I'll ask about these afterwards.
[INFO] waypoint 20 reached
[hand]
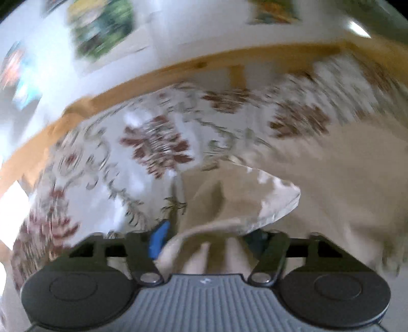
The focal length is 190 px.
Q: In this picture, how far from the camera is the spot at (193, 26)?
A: 48.8cm
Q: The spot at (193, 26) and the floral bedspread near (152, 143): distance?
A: 45.9cm
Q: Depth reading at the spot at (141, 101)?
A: 45.6cm
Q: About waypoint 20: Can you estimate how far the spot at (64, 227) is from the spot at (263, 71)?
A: 68.0cm
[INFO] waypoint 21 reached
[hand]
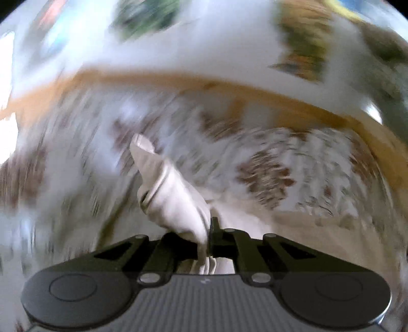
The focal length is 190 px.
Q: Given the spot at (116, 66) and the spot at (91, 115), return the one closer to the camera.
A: the spot at (91, 115)
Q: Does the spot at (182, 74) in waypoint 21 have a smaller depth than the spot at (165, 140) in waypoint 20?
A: nope
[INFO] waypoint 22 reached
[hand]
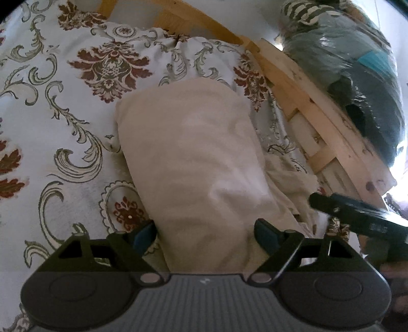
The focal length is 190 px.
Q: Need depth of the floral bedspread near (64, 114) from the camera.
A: 18.2cm
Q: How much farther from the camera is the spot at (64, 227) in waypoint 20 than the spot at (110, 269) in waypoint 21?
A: 14.9cm
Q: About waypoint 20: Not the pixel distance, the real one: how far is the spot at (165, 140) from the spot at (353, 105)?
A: 49.5cm
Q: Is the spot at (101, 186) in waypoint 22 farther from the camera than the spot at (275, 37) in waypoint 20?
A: nope
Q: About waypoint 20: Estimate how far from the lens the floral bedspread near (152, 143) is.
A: 36.3cm
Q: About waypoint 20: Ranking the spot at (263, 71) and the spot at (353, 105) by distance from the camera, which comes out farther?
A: the spot at (263, 71)
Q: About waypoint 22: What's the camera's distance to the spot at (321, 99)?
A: 46.8cm
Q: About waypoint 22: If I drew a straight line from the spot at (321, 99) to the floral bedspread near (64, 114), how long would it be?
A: 62.7cm
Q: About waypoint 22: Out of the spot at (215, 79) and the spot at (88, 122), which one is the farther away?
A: the spot at (215, 79)
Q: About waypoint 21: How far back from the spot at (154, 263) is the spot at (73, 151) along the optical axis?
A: 24.1cm
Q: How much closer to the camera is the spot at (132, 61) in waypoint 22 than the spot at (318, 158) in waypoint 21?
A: 21.5cm
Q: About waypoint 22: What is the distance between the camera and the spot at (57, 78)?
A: 19.2cm
